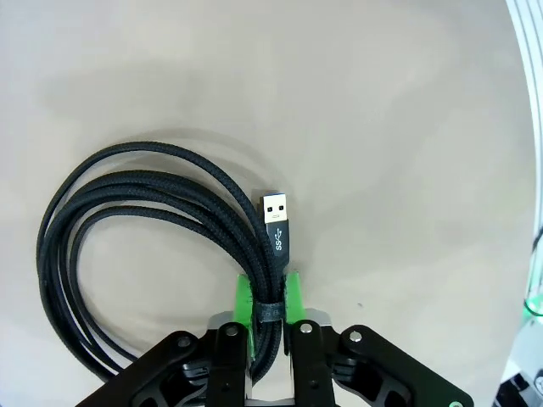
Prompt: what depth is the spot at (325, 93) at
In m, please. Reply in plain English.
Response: Measured from the camera, the spot at (325, 93) is 0.130 metres away.

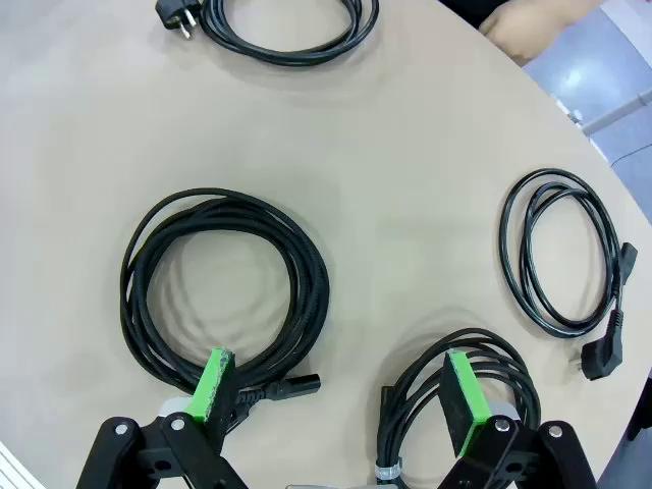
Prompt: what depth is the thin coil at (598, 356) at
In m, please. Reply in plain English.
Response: Measured from the camera, the thin coil at (598, 356) is 0.253 metres away.

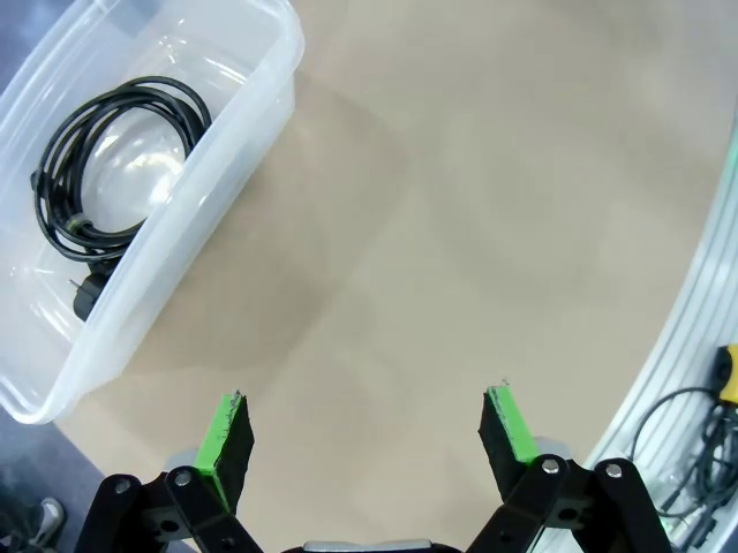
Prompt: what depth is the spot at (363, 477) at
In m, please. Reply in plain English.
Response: Measured from the camera, the spot at (363, 477) is 0.309 metres away.

